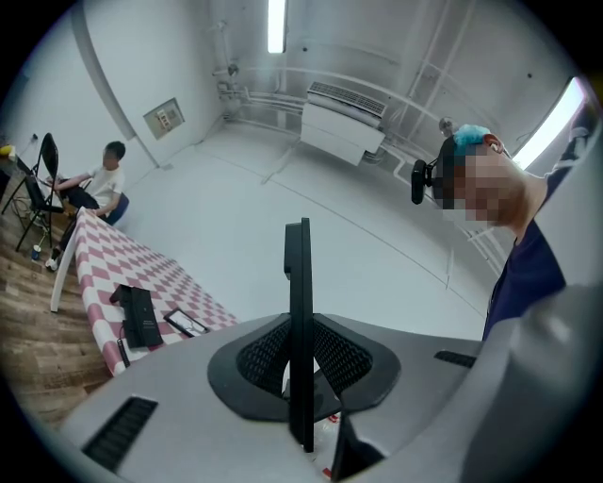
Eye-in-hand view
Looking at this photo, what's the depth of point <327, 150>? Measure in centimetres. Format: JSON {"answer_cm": 160.2}
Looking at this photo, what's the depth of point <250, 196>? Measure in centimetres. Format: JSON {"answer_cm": 148.6}
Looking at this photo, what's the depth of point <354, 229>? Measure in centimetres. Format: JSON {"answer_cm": 141.1}
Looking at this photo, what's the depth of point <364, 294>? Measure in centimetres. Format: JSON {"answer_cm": 117.1}
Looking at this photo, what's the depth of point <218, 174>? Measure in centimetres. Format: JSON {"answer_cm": 160.9}
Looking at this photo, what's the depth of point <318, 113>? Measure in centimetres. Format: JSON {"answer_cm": 128.1}
